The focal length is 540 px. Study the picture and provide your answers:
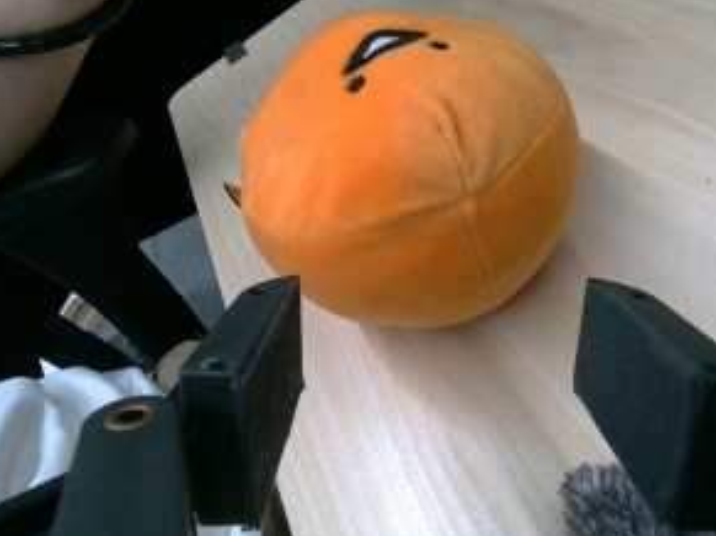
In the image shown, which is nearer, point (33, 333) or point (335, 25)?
point (335, 25)

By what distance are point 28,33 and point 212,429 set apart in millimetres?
390

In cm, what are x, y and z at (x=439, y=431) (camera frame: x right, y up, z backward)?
(2.9, -5.9, -19.0)

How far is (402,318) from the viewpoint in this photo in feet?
0.58

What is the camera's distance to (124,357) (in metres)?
1.46

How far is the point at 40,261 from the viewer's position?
470mm

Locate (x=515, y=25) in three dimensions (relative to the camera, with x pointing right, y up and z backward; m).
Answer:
(0.099, 0.152, -0.332)

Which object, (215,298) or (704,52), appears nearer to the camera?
(704,52)

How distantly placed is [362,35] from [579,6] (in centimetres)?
21.3

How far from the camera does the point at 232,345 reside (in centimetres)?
7.9

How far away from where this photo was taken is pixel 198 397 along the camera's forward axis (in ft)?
0.23

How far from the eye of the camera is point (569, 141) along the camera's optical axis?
0.532 feet

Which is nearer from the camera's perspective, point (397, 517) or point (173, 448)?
point (173, 448)

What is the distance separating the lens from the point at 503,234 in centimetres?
15.4

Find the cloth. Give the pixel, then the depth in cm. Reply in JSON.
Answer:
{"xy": [618, 522], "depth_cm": 12.5}

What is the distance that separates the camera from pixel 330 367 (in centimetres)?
23.3

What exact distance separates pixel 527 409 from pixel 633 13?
0.23 meters

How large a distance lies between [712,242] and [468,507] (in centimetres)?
12.6

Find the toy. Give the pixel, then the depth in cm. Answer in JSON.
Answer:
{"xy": [409, 165], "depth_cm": 14.4}
